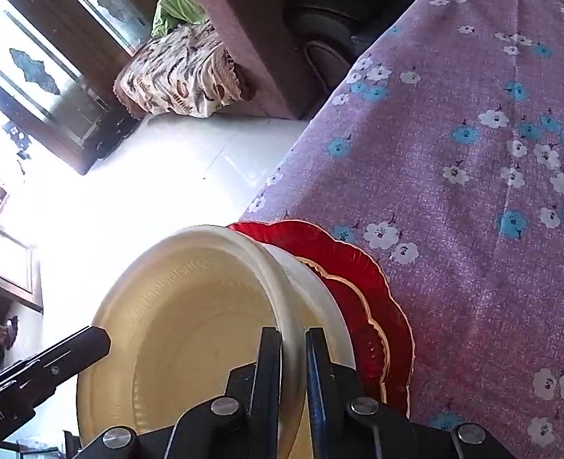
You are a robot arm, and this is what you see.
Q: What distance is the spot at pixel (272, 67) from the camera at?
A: About 130 cm.
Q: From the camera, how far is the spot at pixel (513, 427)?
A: About 14 cm.
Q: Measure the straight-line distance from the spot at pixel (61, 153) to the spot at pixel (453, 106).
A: About 302 cm.
